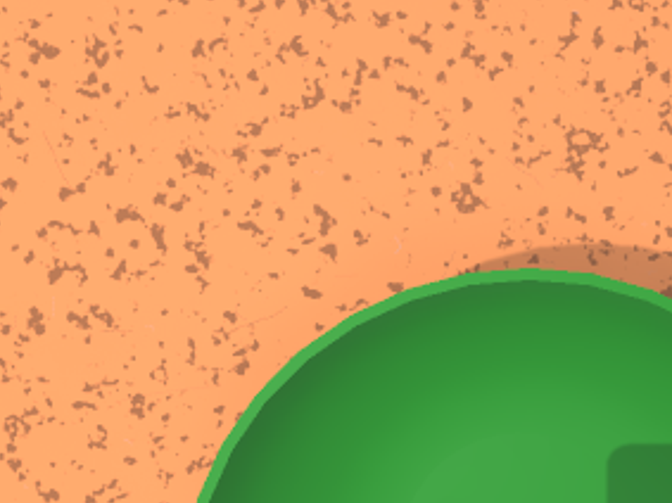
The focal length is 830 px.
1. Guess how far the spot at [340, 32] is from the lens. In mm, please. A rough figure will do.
Looks like 252 mm.
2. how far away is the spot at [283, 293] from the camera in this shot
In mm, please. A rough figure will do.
The spot at [283, 293] sits about 258 mm away.
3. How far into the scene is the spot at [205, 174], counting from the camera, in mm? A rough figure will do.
I'd say 261 mm.
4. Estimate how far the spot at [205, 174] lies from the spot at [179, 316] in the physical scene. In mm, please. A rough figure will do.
Roughly 43 mm.
